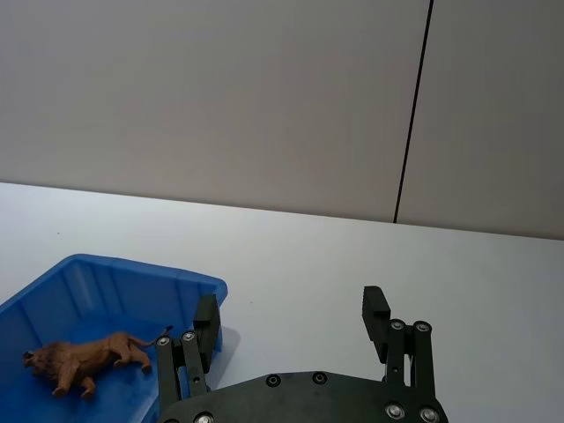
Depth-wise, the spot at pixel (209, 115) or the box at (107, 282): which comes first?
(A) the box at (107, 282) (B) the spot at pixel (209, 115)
(A)
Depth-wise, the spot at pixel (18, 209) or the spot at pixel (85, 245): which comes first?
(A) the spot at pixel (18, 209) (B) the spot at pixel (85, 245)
(B)
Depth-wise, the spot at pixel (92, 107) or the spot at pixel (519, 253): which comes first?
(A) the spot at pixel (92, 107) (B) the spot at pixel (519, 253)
(B)
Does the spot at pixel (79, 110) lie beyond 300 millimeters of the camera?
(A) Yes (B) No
(A)
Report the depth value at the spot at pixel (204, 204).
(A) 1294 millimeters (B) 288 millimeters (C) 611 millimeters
(C)
